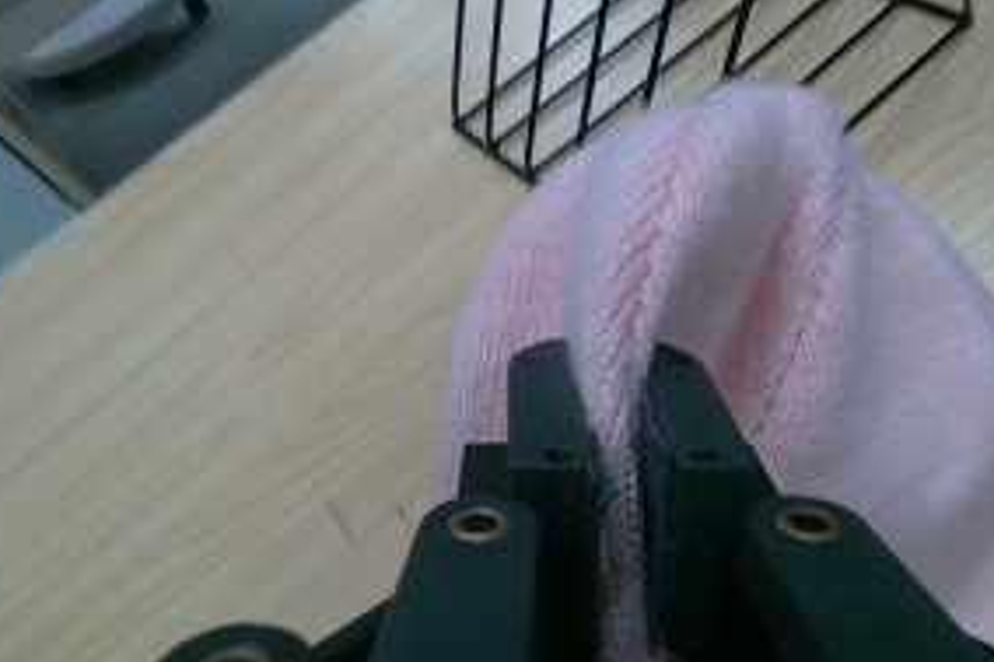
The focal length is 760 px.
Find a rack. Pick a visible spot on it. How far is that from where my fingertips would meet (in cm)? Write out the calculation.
Where the fingertips would meet: at (587, 411), depth ≈ 11.4 cm
Rack: at (631, 19), depth ≈ 40.2 cm
Forward = object depth - fingertip depth = 40.2 - 11.4 = 28.8 cm
Right of the fingertips ≈ 4.8 cm
Down from the fingertips ≈ -18.9 cm
Distance = sqrt(forward^2 + right^2 + down^2) = sqrt(28.8^2 + 4.8^2 + (-18.9)^2) = 34.8 cm
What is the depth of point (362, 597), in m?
0.278
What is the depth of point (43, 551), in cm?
32.7
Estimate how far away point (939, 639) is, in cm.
5.7
